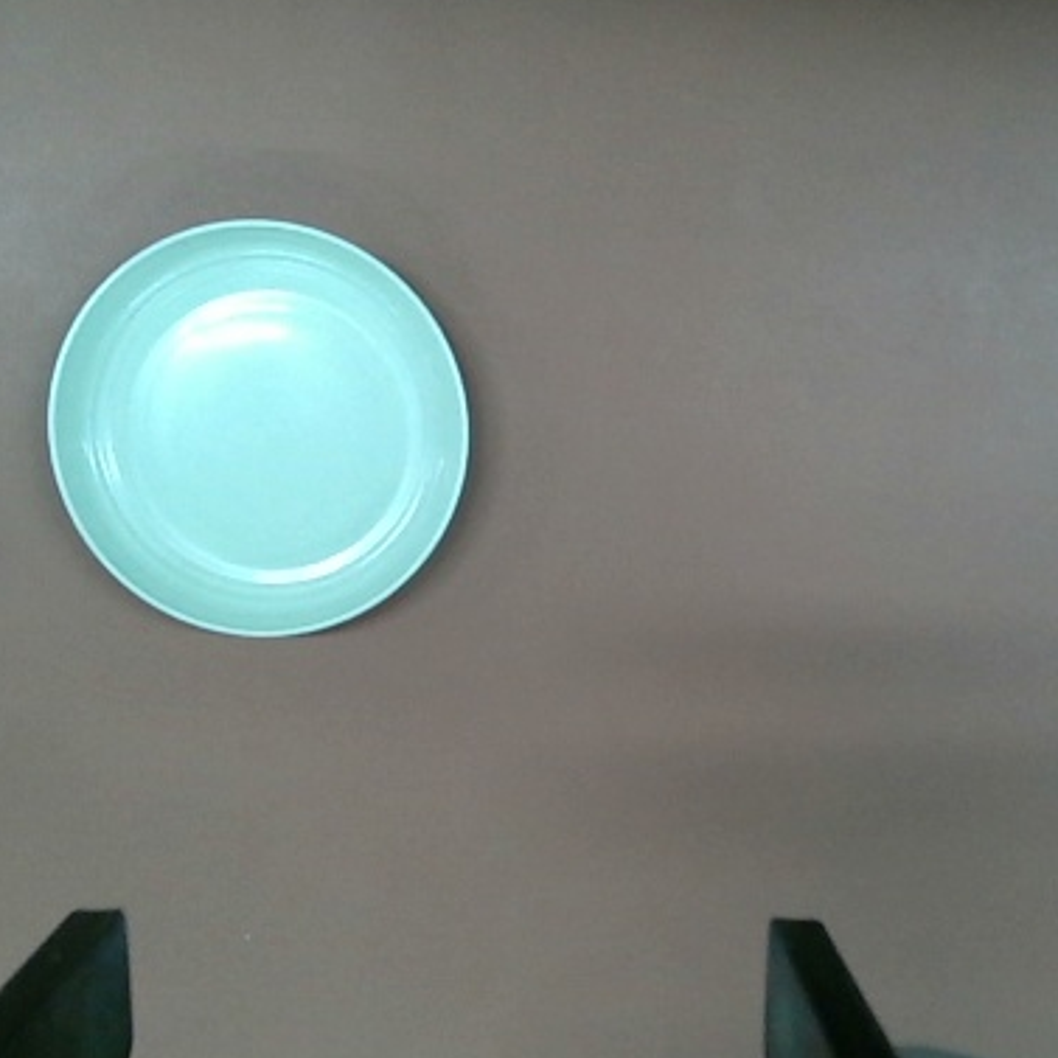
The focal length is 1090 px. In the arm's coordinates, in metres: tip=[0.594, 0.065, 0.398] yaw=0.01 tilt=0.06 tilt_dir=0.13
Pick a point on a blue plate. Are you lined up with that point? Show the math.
Blue plate: at (256, 399)
Going straight down, the gripper lands at: (454, 579)
Gap right in the picture ~ -0.095 m
Gap up in the picture ~ 0.093 m
Picture right, in the arm's axes = (cos(yaw), sin(yaw)) = (cos(0.01), sin(0.01)) = (1.000, 0.010)
Picture up, in the arm's axes = (-sin(yaw), cos(yaw)) = (-0.010, 1.000)
Move = gap right * picture right + gap up * picture up = -0.095 * (1.000, 0.010) + 0.093 * (-0.010, 1.000) = (-0.096, 0.092) m
New position = tip + move = (0.594, 0.065) + (-0.096, 0.092) = (0.498, 0.157) m
Length of the move = sqrt((-0.096)**2 + 0.092**2) = 0.133 m
Lined up (within 0.02 m)? 0.133 >= 0.02, so no
